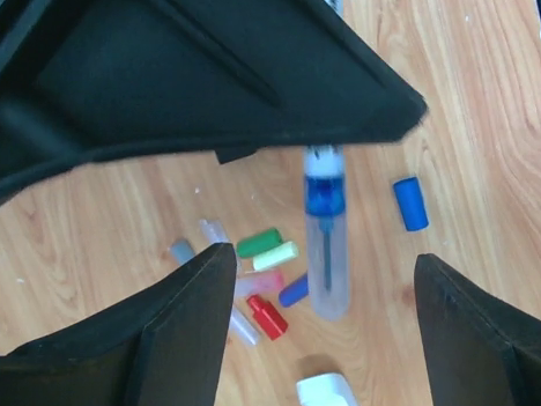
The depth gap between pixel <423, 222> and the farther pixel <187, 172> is 5 cm.
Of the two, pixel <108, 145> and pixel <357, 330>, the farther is pixel <357, 330>.
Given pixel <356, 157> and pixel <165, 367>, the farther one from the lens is pixel <356, 157>.
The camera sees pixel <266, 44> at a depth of 11 cm.
